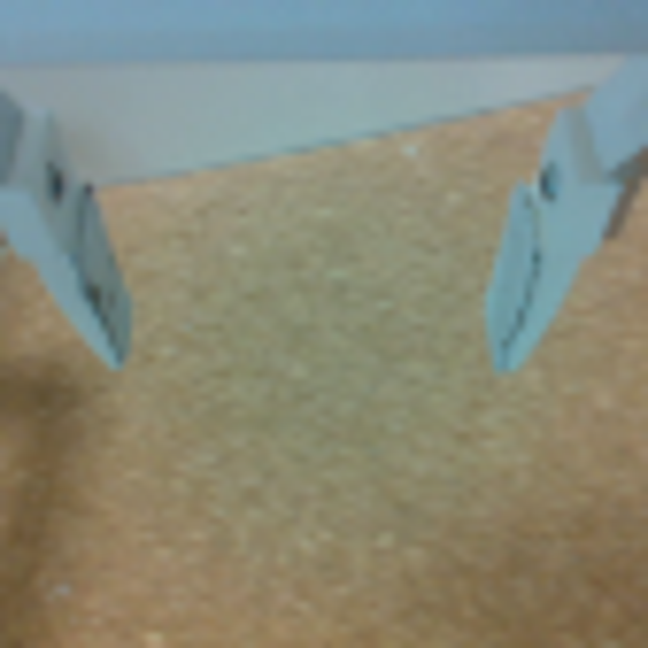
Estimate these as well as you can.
From the camera, how far is point (536, 528)? Use centimeters. Round it. Use a full sentence.
=> Looking through the camera, point (536, 528) is about 33 cm away.
From the camera, how far is point (165, 613)? Use centimeters. Round it. Use a full sentence.
=> Looking through the camera, point (165, 613) is about 34 cm away.
From the camera, how far is point (551, 567)? Use centimeters. Round it. Use a full sentence.
=> Looking through the camera, point (551, 567) is about 32 cm away.
From the camera, how far is point (289, 543)? Use centimeters. Round it. Use a full sentence.
=> Looking through the camera, point (289, 543) is about 35 cm away.
From the camera, how far is point (605, 289)? Use centimeters. Round it. Use a full sentence.
=> Looking through the camera, point (605, 289) is about 38 cm away.
From the camera, how far is point (621, 312)? Use centimeters. Round it. Use a full sentence.
=> Looking through the camera, point (621, 312) is about 37 cm away.
From the camera, how far is point (412, 127)? Use centimeters. Round it. Use a full sentence.
=> The z-distance from the camera to point (412, 127) is 47 cm.
